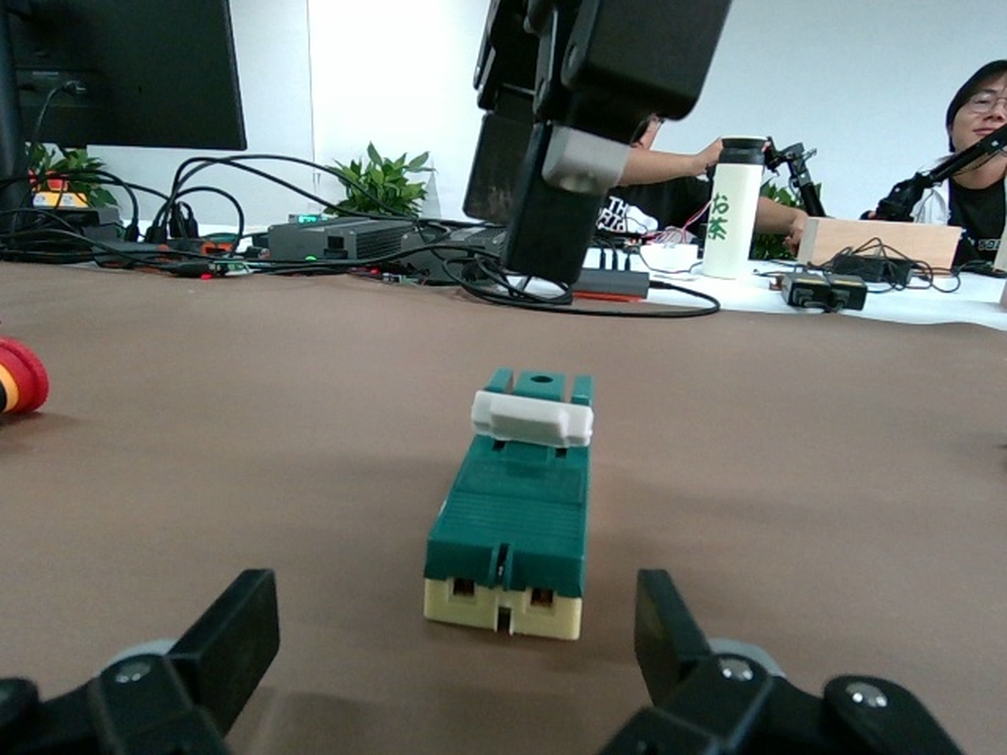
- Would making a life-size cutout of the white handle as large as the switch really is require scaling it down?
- No.
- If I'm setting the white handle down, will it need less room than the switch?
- Yes.
